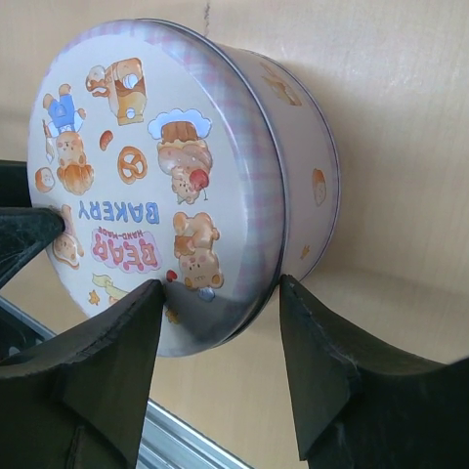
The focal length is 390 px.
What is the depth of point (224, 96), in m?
0.121
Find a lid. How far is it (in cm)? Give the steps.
Pixel: (152, 156)
Edge pixels: (106, 23), (207, 348)
Size in the image = √((207 - 106)² + (348 - 23)²) = 340 px
Actual size ≈ 12.4 cm
Depth = focal length · actual size / size in the image = 390 · 12.4 / 340 = 14.2 cm
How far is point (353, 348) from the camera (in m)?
0.080
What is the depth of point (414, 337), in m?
0.167
